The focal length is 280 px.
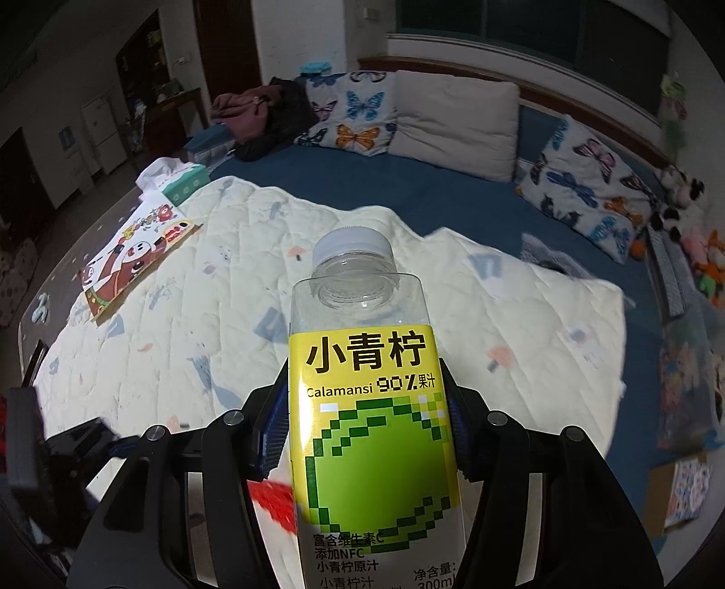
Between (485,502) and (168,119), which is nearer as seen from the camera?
(485,502)

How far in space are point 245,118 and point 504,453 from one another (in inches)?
68.51

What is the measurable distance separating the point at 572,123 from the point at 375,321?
1357 mm

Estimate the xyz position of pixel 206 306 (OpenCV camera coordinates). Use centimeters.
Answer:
(-20.1, 1.8, 31.7)

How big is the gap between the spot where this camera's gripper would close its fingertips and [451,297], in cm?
20.1

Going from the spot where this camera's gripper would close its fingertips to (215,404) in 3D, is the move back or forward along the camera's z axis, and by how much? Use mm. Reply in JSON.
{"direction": "forward", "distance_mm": 109}

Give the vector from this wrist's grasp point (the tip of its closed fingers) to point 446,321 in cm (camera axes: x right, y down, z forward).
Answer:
(8.6, -0.5, 15.9)

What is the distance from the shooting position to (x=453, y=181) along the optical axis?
3.608ft

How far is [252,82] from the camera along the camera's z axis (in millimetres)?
1646

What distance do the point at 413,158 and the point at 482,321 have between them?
3.799 ft

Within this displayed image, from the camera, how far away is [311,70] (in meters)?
1.328

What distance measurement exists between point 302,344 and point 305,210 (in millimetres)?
358

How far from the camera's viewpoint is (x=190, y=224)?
42.3 cm

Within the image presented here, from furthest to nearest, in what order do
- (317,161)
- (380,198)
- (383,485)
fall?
(317,161) > (380,198) > (383,485)

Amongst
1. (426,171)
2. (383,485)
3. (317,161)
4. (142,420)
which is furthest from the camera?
(317,161)

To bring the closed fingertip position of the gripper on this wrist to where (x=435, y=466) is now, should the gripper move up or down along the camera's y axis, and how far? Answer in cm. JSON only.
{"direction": "down", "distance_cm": 2.0}

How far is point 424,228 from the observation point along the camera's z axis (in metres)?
0.916

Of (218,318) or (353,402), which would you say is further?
(218,318)

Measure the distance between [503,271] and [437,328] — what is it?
116 mm

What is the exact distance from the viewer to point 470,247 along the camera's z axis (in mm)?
336

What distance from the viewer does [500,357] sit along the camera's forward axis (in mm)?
258

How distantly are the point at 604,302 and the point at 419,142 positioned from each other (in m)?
1.151

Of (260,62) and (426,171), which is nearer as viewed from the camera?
(426,171)

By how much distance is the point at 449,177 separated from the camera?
3.698 feet

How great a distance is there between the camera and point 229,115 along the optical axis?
1.260 m

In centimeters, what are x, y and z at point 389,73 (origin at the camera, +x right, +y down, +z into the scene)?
(12.8, -110.5, 108.8)

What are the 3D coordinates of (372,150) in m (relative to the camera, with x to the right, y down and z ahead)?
(0.038, -0.703, 1.260)
